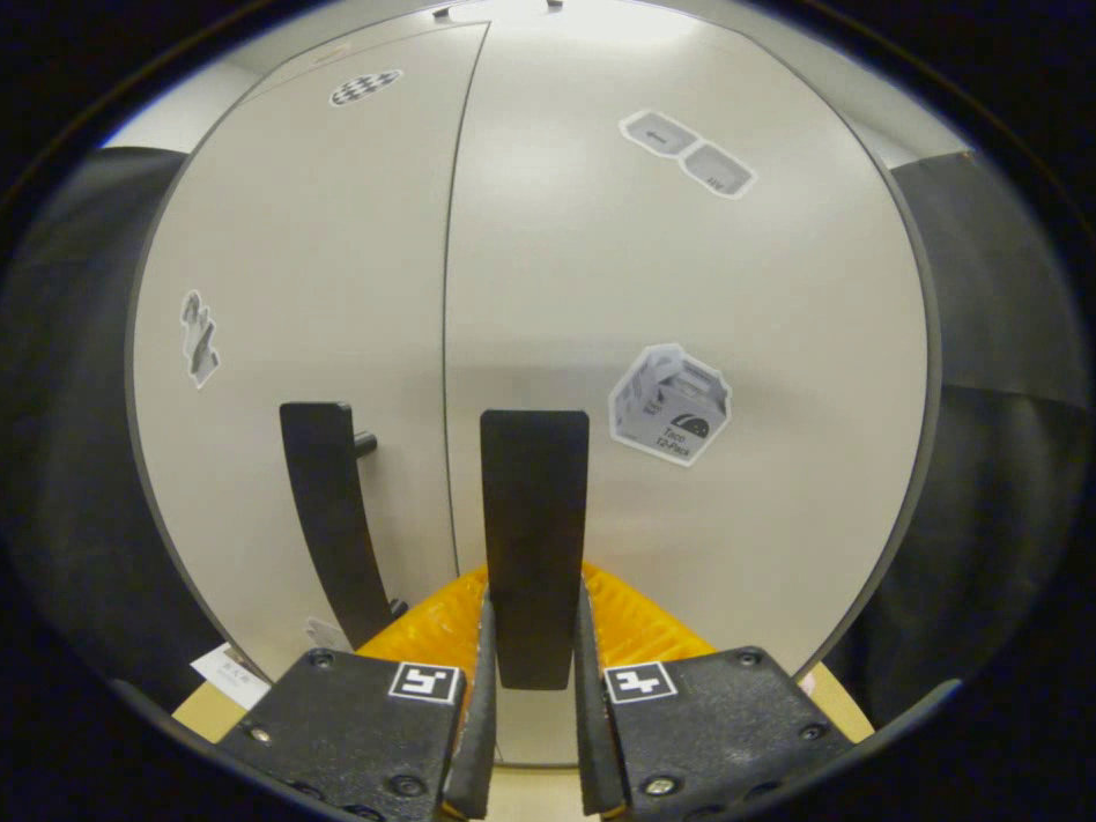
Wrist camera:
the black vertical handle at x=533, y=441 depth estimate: 10.2 centimetres.
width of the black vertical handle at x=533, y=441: 3.0 centimetres.
